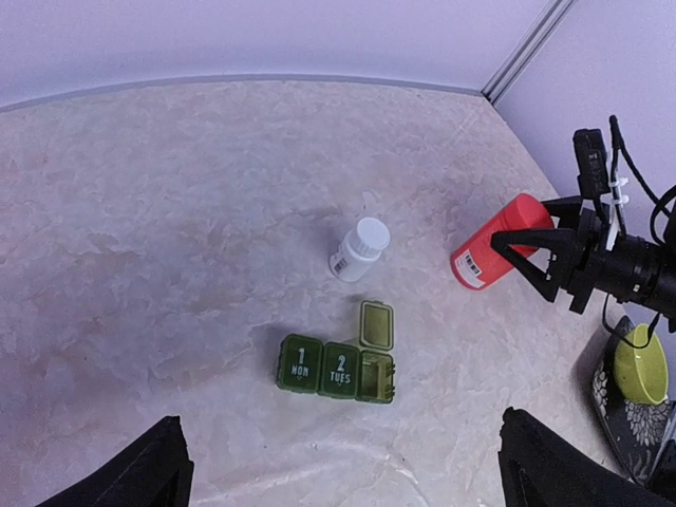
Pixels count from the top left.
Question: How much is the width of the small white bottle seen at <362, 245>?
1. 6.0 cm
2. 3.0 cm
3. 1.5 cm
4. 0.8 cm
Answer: 2. 3.0 cm

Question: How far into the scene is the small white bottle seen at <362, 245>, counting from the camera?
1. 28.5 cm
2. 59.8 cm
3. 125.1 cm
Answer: 1. 28.5 cm

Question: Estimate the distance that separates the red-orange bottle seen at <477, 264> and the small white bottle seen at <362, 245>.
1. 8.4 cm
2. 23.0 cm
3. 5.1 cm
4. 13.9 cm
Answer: 4. 13.9 cm

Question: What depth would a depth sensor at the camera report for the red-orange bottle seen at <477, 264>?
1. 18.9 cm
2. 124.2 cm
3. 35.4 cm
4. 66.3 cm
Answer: 3. 35.4 cm

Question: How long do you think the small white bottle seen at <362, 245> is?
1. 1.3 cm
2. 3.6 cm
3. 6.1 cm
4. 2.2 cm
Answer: 3. 6.1 cm

